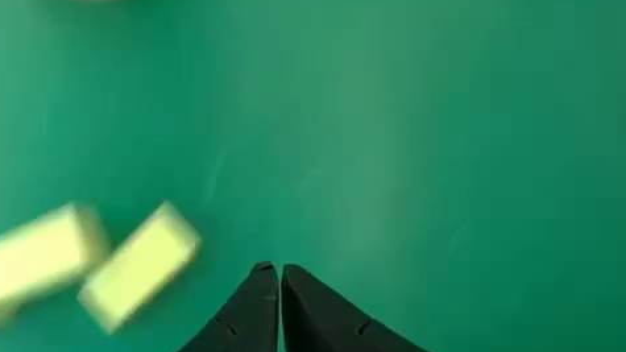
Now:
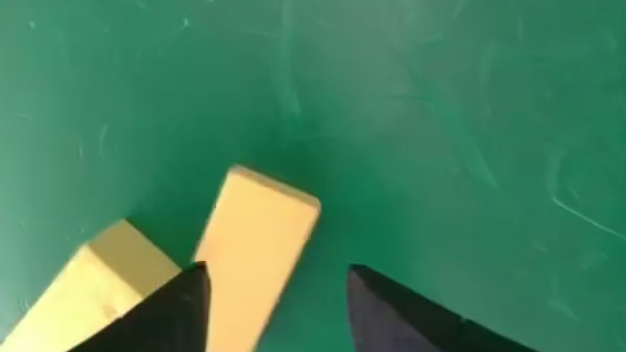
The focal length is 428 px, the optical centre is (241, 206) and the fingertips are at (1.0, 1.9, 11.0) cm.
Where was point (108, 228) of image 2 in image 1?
[83, 204]
